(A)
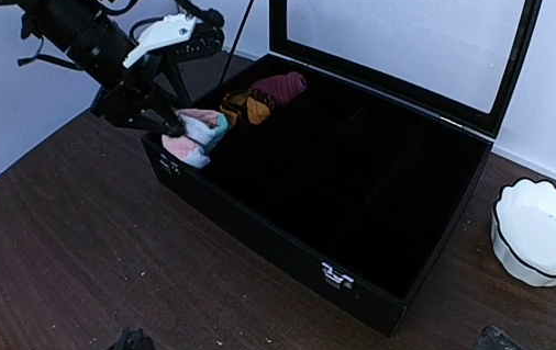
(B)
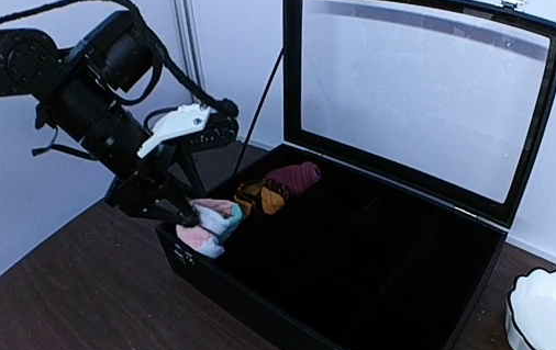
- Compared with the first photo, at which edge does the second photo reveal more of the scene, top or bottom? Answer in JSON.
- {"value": "top"}
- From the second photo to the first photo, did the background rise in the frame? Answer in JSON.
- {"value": "yes"}
